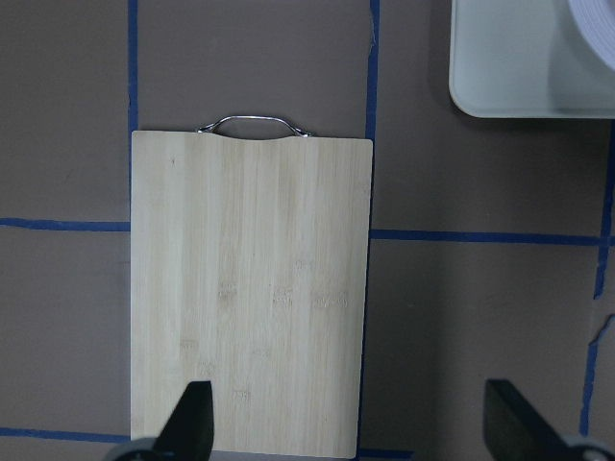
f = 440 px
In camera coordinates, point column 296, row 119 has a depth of 44.5cm.
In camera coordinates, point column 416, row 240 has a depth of 45.1cm.
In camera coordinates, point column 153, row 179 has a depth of 45.1cm.
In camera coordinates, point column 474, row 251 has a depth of 44.9cm.
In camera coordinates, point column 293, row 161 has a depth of 44.3cm.
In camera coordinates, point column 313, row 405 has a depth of 46.8cm.
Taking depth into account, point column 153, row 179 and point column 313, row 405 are 28.8cm apart.
